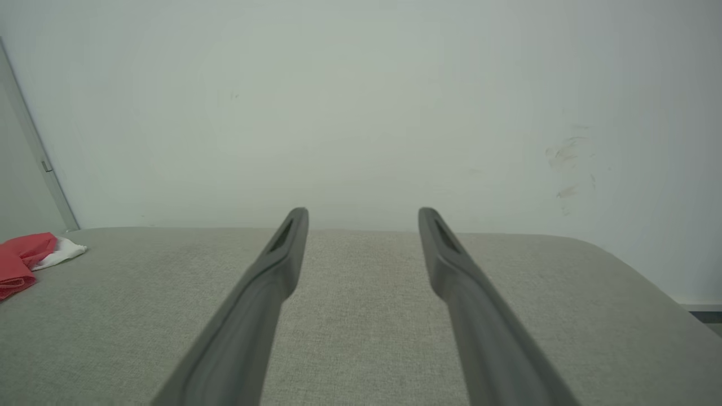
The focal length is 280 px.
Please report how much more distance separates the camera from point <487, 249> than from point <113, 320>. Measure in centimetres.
12.4 cm
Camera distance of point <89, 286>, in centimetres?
36.0 cm
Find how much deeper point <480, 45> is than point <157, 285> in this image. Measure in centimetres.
17.1 cm
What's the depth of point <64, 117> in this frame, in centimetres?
70.6 cm
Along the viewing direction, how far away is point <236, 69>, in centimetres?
60.3 cm
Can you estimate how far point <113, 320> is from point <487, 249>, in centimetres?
49.8 cm
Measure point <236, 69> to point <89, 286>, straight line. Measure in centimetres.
48.6 cm
